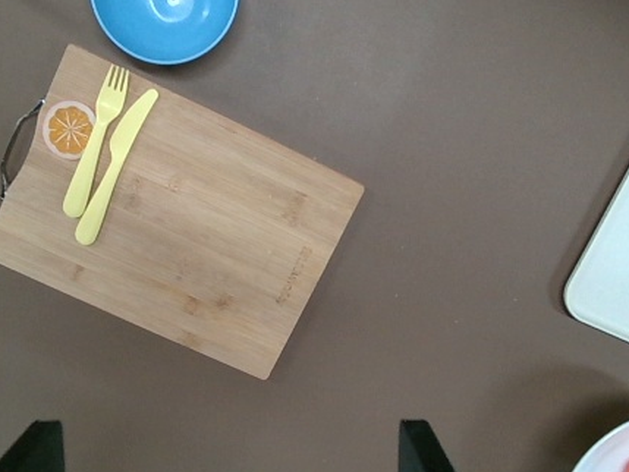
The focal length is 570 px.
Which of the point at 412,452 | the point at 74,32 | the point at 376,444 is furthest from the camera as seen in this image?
the point at 376,444

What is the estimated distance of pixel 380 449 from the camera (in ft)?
2.199

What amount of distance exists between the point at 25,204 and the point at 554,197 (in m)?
0.558

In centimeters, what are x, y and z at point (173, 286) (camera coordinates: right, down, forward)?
(-14.8, 5.3, 58.9)

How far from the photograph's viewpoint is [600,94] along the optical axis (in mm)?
617

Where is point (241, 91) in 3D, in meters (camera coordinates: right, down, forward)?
(-0.075, -0.147, 0.570)

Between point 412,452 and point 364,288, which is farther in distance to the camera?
point 364,288

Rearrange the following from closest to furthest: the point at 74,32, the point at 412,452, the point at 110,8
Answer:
1. the point at 412,452
2. the point at 110,8
3. the point at 74,32

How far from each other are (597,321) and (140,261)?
51.1 cm

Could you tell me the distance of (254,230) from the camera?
58.7 centimetres

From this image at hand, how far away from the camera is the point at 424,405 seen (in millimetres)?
666

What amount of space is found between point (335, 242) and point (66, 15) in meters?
0.353

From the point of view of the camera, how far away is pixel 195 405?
2.070 ft

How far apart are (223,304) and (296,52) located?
27.2cm

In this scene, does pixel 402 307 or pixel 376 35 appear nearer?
pixel 376 35

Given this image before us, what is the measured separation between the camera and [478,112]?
60.5cm

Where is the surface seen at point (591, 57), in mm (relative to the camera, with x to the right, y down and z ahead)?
(287, -186, 607)

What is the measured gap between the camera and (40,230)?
1.837 ft

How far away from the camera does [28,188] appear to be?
0.549 m

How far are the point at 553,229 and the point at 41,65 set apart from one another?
0.565m

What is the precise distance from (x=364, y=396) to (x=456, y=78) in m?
0.361

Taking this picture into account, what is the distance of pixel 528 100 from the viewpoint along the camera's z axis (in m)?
0.608

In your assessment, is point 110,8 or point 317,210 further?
point 317,210
